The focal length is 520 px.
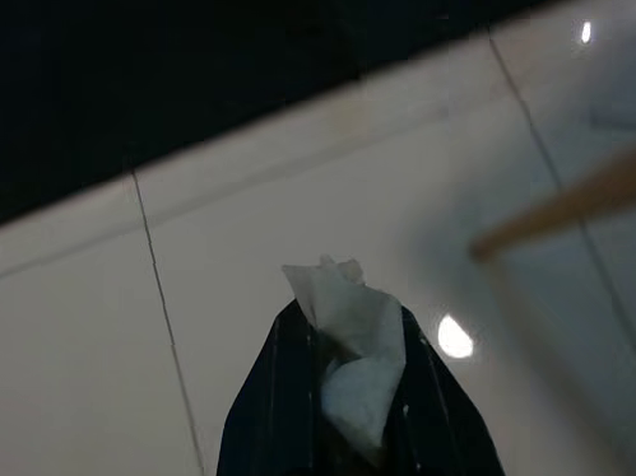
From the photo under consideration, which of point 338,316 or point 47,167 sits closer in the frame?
point 338,316

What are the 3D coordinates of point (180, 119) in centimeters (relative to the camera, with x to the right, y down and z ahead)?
(-23.1, -20.2, 87.2)

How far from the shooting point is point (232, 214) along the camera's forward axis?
0.819 m

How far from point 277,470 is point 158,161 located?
0.848 metres

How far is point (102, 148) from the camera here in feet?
2.863

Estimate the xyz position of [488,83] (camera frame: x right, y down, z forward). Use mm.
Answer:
(275, -249, 848)

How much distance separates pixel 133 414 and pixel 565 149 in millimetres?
769

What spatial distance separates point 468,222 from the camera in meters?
0.800

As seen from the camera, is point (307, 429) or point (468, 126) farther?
point (468, 126)

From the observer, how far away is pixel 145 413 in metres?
0.760

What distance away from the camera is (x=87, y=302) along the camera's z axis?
80.7cm

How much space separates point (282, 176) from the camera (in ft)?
2.718

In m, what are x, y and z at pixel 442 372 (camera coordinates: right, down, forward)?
(0.019, 0.020, 0.078)

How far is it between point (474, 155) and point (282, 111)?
31.5 cm

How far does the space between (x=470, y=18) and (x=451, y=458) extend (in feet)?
3.063

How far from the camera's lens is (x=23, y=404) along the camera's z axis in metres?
0.781

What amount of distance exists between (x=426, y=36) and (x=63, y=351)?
779 mm

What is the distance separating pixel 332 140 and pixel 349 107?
0.212ft

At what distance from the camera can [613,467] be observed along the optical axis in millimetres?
789

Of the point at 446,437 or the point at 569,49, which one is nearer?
the point at 446,437

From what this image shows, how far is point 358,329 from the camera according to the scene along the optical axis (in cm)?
8.6
